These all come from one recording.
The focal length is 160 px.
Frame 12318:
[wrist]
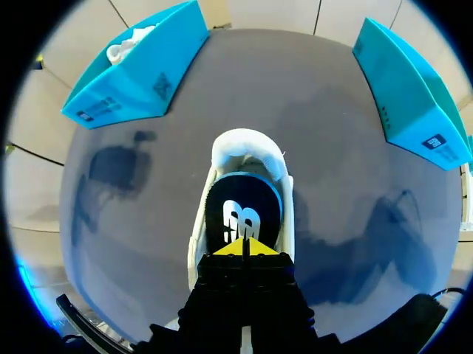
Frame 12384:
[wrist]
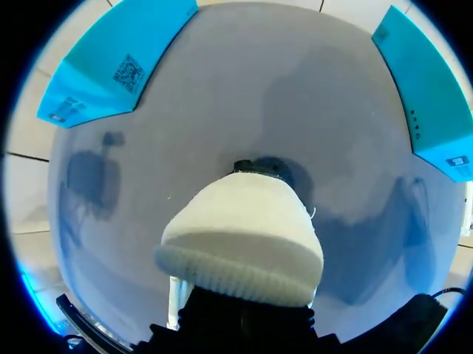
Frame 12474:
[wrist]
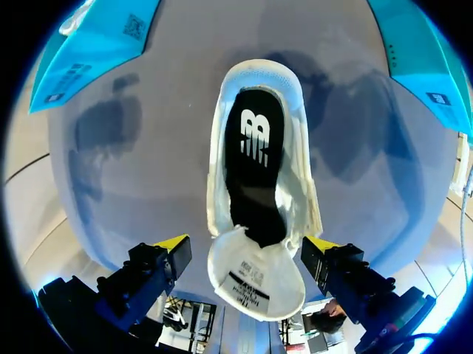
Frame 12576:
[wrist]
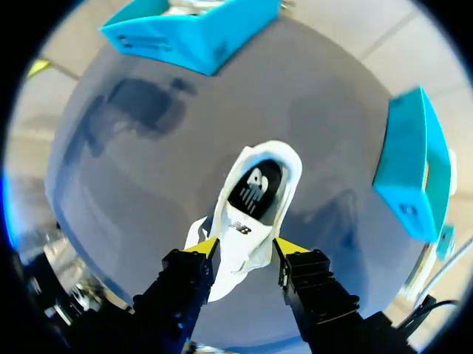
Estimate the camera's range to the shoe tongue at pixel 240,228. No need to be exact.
15 cm
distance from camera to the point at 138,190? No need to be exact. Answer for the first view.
22 cm
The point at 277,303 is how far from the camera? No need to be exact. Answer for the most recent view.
27 cm
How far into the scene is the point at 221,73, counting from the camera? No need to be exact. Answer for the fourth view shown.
24 cm
